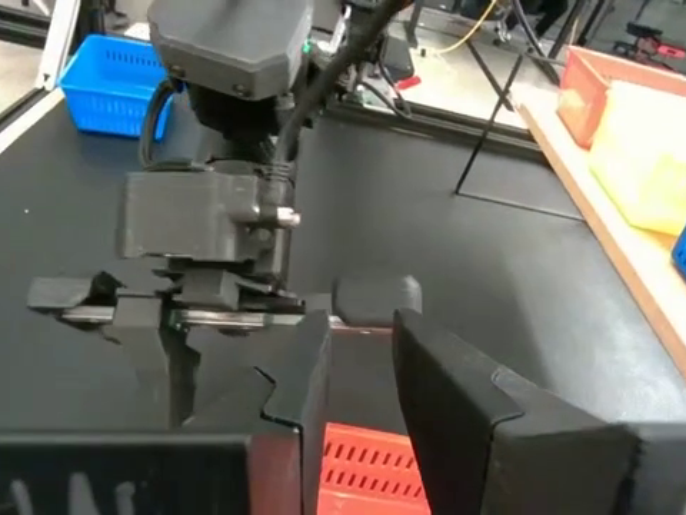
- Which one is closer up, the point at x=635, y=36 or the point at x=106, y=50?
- the point at x=106, y=50
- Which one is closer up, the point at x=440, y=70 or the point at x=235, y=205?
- the point at x=235, y=205
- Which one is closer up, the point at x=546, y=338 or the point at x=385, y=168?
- the point at x=546, y=338
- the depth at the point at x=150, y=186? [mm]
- approx. 164mm
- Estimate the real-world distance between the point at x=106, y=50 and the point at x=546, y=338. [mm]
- approx. 606mm
